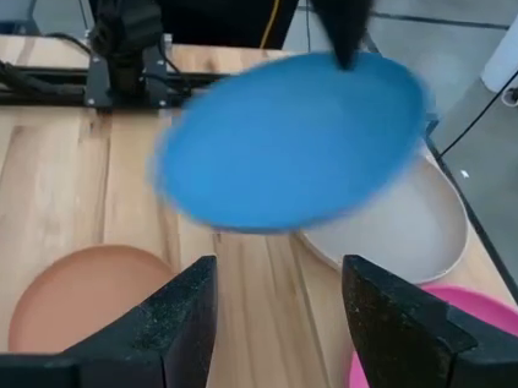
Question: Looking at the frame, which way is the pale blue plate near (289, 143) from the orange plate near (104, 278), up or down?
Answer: up

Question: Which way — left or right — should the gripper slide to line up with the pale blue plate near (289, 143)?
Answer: right

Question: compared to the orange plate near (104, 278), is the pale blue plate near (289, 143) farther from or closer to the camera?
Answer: closer

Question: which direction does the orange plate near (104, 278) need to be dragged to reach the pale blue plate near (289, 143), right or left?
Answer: right

